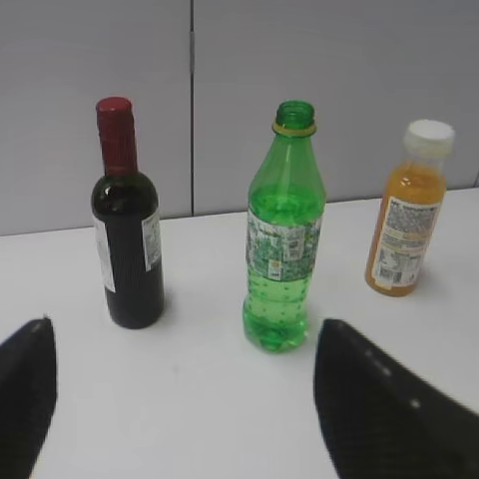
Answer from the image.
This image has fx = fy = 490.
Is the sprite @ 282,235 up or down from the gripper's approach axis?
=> Go down.
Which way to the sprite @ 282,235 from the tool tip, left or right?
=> The sprite @ 282,235? right.
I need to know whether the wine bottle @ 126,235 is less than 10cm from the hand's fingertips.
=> Nope.
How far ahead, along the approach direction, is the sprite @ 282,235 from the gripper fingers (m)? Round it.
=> I'd say 0.24m.
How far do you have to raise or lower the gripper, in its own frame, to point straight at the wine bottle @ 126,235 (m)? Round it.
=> It's 0.08m down in the gripper's frame.
